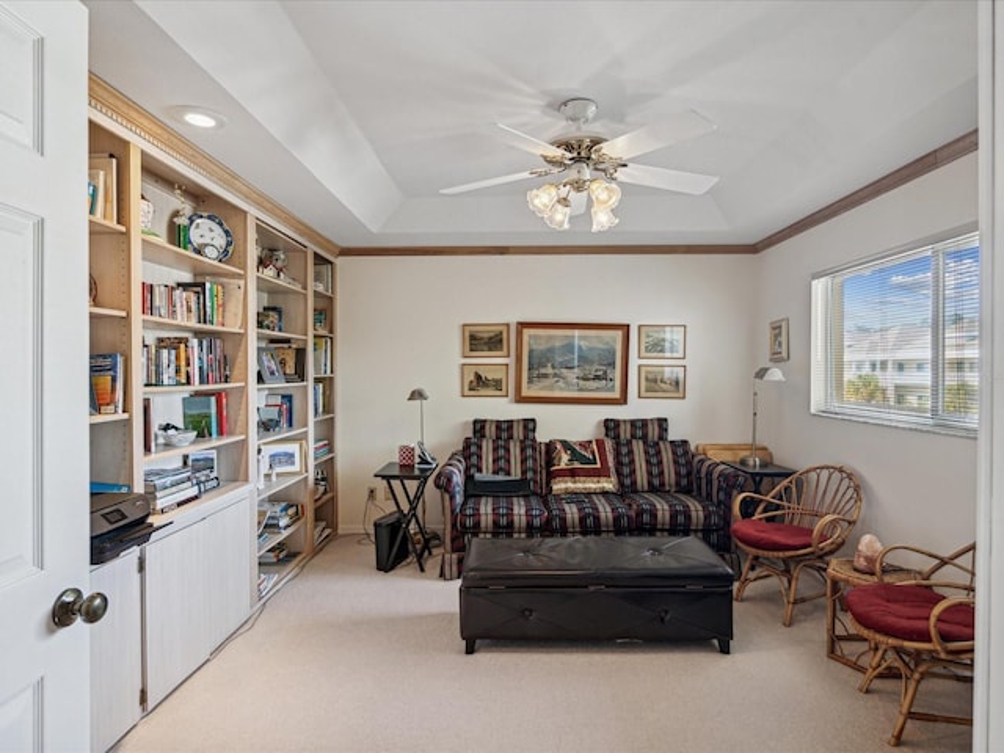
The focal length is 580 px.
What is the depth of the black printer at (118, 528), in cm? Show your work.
Edge pixels: (103, 492), (103, 563)
Real span: about 23.9 cm
Span in pixels = 563 - 492 = 71 px
Distance = focal length * real span / span in pixels = 580 * 23.9 / 71 = 195.2 cm
